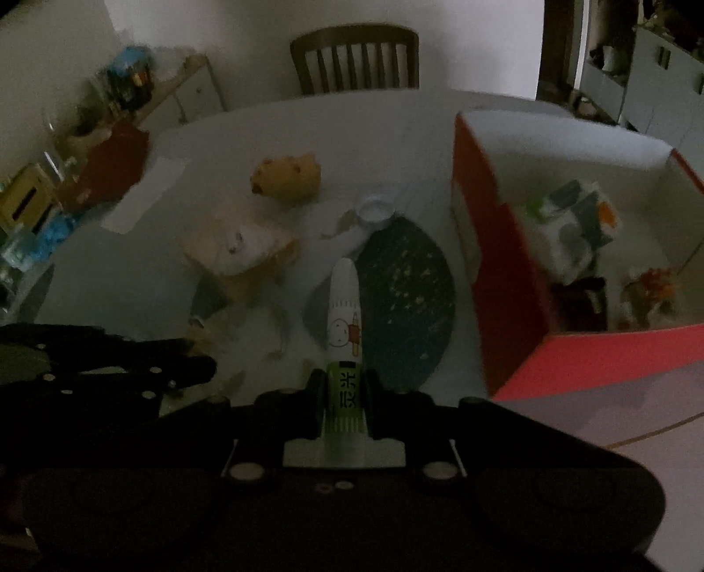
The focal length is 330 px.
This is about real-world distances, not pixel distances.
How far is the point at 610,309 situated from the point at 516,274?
16.0cm

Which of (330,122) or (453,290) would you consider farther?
(330,122)

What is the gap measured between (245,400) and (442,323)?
0.155m

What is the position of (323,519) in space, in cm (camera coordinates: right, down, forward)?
(-0.6, 3.5, 4.6)

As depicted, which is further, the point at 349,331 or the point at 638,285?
the point at 638,285

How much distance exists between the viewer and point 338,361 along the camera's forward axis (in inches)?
5.08

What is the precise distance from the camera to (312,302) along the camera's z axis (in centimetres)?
25.9

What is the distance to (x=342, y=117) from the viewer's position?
425mm

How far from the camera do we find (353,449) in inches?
4.52

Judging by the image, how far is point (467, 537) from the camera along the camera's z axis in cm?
4.0

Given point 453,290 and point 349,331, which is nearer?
point 349,331

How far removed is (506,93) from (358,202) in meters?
1.145

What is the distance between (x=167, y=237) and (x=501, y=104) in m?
0.546

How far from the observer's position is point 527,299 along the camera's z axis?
0.461ft

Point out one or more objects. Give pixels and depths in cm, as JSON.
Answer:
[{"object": "red box", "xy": [497, 263], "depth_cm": 18.2}, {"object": "white tube", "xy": [346, 308], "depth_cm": 14.5}, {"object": "small white lid", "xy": [376, 209], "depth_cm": 29.7}, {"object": "dark leaf-shaped mat", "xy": [405, 299], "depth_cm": 25.0}]

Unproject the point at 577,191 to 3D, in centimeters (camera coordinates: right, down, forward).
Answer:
(18.1, -9.6, 21.3)

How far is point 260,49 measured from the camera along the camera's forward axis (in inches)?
32.38

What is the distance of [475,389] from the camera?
0.692 ft
